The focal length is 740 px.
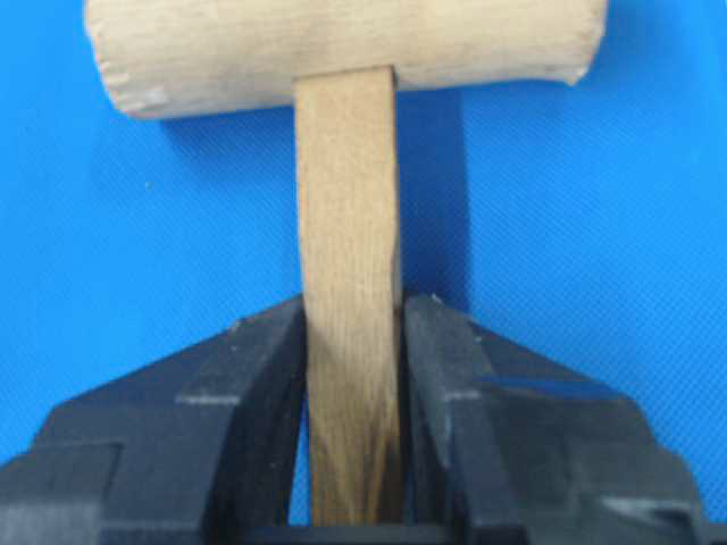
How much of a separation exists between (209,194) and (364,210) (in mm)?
40

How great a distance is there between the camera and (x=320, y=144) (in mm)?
145

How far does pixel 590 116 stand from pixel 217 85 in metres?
0.077

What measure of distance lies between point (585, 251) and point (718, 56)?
51 mm

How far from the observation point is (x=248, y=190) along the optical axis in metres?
0.161

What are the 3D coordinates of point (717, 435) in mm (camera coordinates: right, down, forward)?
(62, 26, 128)

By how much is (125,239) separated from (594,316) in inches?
3.96

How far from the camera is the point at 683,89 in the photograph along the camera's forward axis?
15.1 cm

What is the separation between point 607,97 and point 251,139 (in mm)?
77

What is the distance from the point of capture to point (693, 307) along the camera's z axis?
5.37 inches

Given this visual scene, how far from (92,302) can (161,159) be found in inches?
1.41

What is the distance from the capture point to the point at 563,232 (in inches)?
5.73

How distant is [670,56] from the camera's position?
15.4 cm

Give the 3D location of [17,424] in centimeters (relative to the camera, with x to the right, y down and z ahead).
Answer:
(-7.5, 3.1, 16.1)

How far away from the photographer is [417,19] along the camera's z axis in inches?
5.57

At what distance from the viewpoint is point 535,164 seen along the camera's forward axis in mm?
151

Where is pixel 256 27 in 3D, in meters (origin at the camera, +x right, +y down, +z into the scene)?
(-0.020, -0.050, 0.144)

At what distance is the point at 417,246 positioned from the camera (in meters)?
0.154
